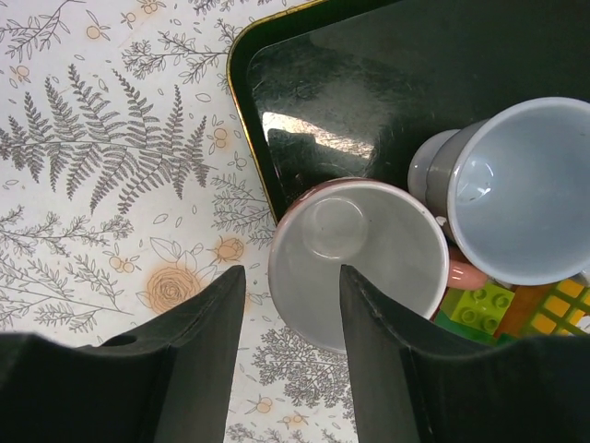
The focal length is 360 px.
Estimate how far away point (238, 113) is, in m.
0.226
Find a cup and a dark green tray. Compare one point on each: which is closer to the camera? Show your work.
Cup: at (502, 182), depth ≈ 22.1 cm
Dark green tray: at (348, 82), depth ≈ 24.4 cm
Compare the depths: 22.1 < 24.4
Closer to the camera: cup
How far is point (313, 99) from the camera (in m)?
0.246
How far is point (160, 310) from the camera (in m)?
0.279
